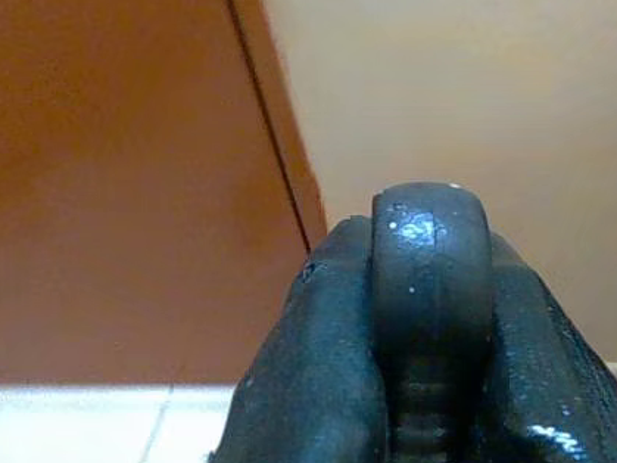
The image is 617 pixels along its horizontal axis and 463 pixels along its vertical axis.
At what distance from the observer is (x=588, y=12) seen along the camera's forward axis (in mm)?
522

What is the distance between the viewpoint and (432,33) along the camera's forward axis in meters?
0.569

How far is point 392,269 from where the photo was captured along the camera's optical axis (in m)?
0.066

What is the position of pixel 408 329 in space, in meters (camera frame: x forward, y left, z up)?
(0.064, -0.011, -0.011)

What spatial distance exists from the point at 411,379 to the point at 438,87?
0.578 m

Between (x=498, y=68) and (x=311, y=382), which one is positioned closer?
(x=311, y=382)

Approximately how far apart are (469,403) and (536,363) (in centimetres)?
1.1

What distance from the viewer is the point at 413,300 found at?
0.064 metres

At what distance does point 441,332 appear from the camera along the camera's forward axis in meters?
0.064

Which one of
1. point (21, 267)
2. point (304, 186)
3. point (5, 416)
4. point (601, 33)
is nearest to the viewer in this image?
point (601, 33)

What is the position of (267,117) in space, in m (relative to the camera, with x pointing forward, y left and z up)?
(0.696, 0.047, 0.132)

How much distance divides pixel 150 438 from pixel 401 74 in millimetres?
754

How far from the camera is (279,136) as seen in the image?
70.9cm

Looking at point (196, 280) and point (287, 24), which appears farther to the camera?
point (196, 280)

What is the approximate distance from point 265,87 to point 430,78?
185mm

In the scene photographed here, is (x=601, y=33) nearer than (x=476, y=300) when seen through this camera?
No

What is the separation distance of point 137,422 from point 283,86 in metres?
0.686

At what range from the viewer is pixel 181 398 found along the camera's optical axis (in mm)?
1076

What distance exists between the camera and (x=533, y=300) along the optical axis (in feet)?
0.226

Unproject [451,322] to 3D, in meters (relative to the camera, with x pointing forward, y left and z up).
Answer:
(0.064, -0.015, -0.010)

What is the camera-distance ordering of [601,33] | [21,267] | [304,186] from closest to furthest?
1. [601,33]
2. [304,186]
3. [21,267]

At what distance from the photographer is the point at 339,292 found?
7.0 cm

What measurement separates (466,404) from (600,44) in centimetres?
57.0
